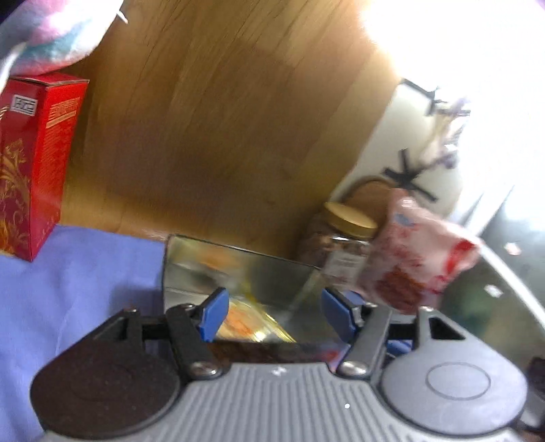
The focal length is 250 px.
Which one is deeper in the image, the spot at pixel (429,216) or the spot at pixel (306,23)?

spot at pixel (429,216)

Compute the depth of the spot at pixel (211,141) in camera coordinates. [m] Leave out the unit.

0.317

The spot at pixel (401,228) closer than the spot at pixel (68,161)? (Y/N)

N

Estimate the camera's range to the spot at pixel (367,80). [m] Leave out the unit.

0.319

